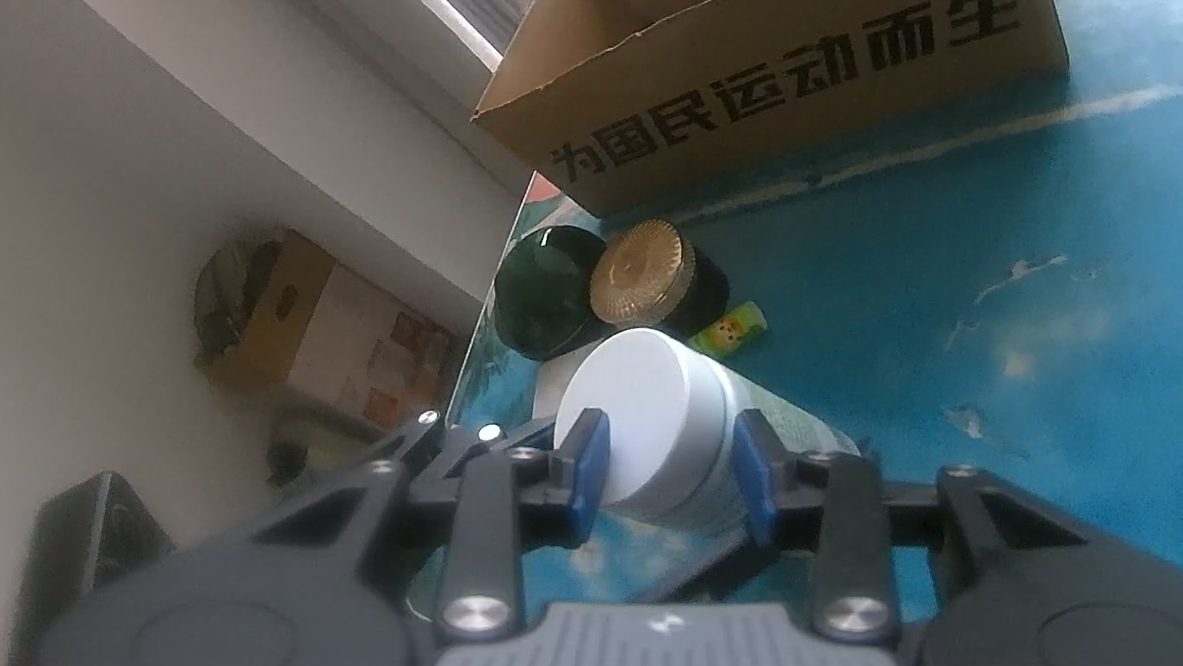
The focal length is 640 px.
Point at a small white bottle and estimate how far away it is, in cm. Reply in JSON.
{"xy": [672, 407], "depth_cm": 12.8}
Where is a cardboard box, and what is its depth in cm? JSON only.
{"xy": [624, 112], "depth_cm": 33.3}
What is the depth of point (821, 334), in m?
0.28
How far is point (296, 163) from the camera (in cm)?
102.7
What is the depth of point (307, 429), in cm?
130.5
